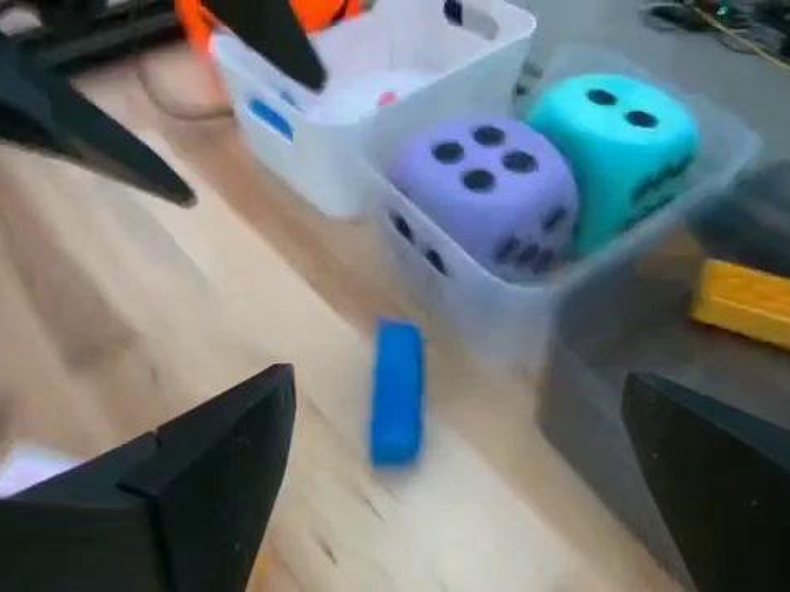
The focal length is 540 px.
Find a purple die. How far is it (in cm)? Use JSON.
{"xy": [489, 196], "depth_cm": 25.2}
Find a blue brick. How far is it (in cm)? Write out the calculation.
Location: (397, 390)
Endpoints: (370, 394), (423, 396)
Size in the image = √((423 − 370)² + (396 − 394)²) = 53 px
Real size ≈ 2.4 cm
Depth = focal length × real size ÷ size in the image = 540 × 2.4 ÷ 53 = 24.5 cm
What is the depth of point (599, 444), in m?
0.221
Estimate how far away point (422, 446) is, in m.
0.264
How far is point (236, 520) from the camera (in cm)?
8.0
